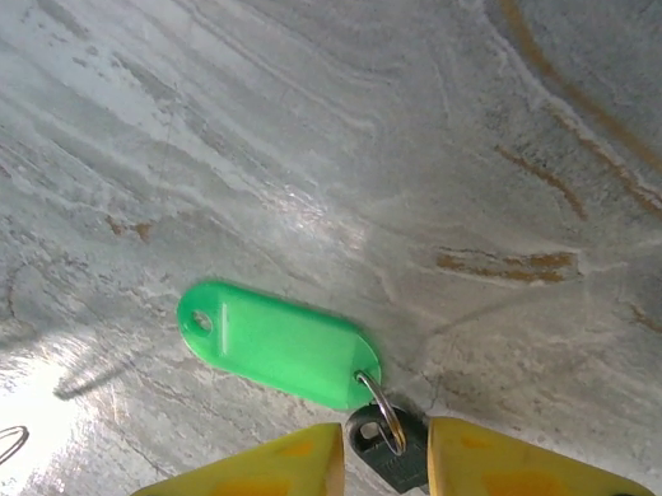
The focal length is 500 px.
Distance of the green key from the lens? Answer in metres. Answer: 0.106 m
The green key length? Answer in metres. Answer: 0.049 m
